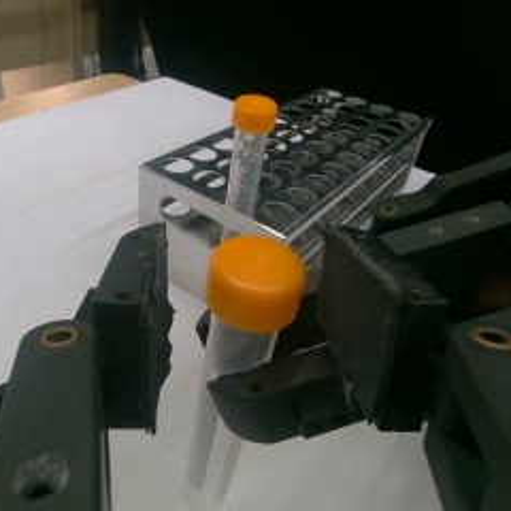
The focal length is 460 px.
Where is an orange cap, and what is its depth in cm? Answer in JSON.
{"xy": [256, 271], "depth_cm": 9.7}
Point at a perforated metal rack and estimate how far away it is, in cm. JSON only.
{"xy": [343, 143], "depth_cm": 32.3}
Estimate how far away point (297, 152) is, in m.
0.307
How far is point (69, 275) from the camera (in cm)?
30.2
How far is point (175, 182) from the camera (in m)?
0.265
